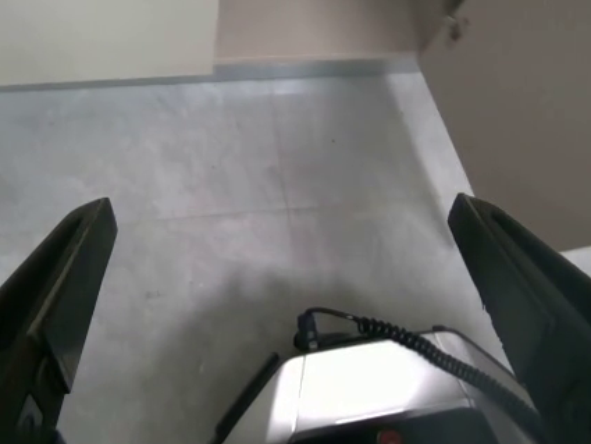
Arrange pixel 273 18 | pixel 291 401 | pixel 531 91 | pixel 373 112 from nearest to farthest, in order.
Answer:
pixel 291 401
pixel 531 91
pixel 273 18
pixel 373 112

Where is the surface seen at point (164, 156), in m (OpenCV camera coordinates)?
(-0.251, -0.124, 0.842)

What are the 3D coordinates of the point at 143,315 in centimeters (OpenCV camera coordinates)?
(-26.5, 16.3, 75.8)

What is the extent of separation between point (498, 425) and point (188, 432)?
468 millimetres

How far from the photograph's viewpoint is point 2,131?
0.780 meters

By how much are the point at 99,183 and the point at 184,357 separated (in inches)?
13.90

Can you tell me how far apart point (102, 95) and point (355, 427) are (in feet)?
2.389

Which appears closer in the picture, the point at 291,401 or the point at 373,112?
the point at 291,401

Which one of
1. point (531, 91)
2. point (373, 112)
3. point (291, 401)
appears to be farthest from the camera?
point (373, 112)

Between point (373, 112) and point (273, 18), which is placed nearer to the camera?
point (273, 18)

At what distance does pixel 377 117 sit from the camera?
96.7cm

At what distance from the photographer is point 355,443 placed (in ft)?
1.801

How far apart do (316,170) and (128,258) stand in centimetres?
39.8

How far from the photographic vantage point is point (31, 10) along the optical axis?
547 mm

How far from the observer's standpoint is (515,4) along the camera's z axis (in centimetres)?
64.6

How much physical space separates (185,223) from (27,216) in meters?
0.283

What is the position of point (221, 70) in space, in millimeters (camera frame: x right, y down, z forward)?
(-131, -265, 785)

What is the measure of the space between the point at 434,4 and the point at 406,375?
2.080 feet

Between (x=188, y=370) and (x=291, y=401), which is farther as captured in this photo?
(x=188, y=370)

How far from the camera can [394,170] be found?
94.7 centimetres

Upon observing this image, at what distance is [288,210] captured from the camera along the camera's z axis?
0.873m

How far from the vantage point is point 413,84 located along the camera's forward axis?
3.305 feet

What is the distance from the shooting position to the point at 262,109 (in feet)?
2.989
